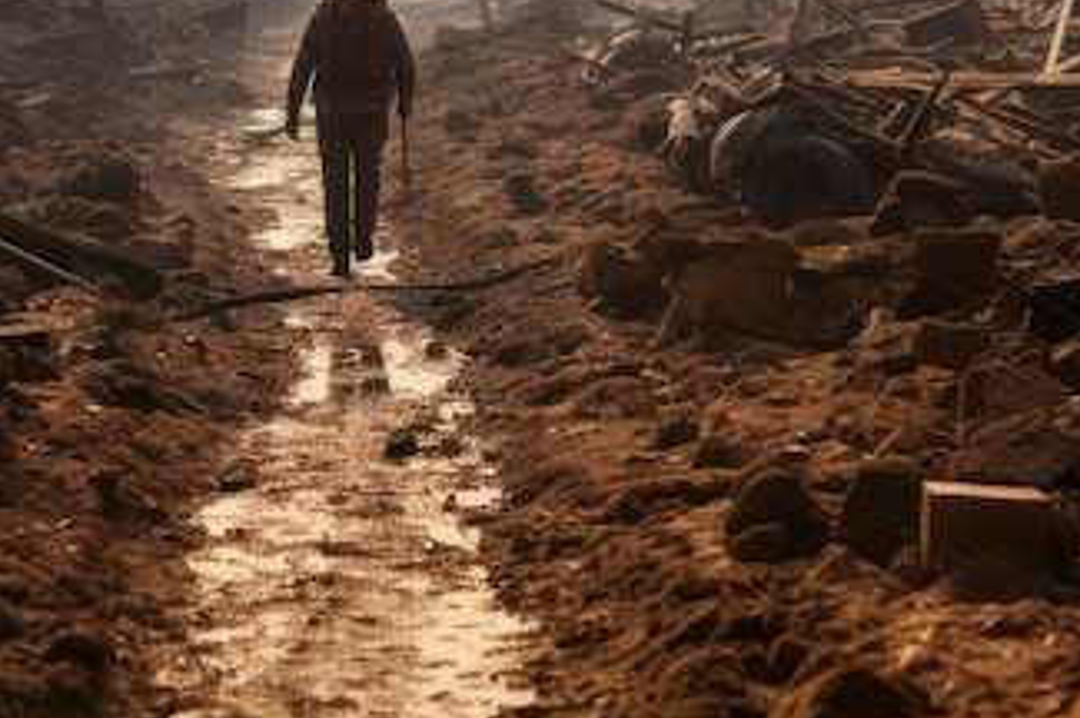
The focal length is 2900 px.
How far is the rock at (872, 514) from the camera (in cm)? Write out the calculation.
Opposite edges: (882, 461), (882, 567)
True size: about 35.2 cm
Apparent size = 567 - 461 = 106 px
Distance = focal length * true size / apparent size = 2900 * 35.2 / 106 = 963.0 cm
